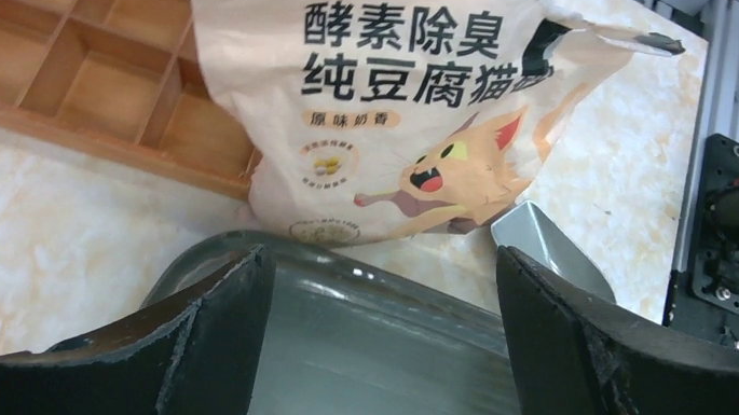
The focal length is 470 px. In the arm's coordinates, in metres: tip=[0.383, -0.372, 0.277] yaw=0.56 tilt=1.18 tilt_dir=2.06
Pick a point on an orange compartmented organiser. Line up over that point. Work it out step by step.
Orange compartmented organiser: at (57, 38)
Where the gripper would land: (332, 312)
Error right in the picture ~ -0.224 m
Error up in the picture ~ 0.198 m
Picture right, in the arm's axes = (cos(yaw), sin(yaw)) = (cos(0.56), sin(0.56)) = (0.847, 0.531)
Picture up, in the arm's axes = (-sin(yaw), cos(yaw)) = (-0.531, 0.847)
Move = error right * picture right + error up * picture up = -0.224 * (0.847, 0.531) + 0.198 * (-0.531, 0.847) = (-0.295, 0.049) m
Goal = tip + move = (0.383, -0.372) + (-0.295, 0.049) = (0.088, -0.323) m
Length of the move = sqrt((-0.295)**2 + 0.049**2) = 0.299 m
Lined up before the move (within 0.02 m)? 0.299 >= 0.02, so no
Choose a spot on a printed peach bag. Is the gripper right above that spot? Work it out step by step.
Printed peach bag: at (400, 72)
Where the gripper would land: (332, 312)
Error right in the picture ~ 0.020 m
Error up in the picture ~ 0.113 m
Picture right, in the arm's axes = (cos(yaw), sin(yaw)) = (cos(0.56), sin(0.56)) = (0.847, 0.531)
Picture up, in the arm's axes = (-sin(yaw), cos(yaw)) = (-0.531, 0.847)
Move = error right * picture right + error up * picture up = 0.020 * (0.847, 0.531) + 0.113 * (-0.531, 0.847) = (-0.043, 0.106) m
Goal = tip + move = (0.383, -0.372) + (-0.043, 0.106) = (0.340, -0.266) m
Length of the move = sqrt((-0.043)**2 + 0.106**2) = 0.114 m
Lined up (within 0.02 m)? 0.114 >= 0.02, so no
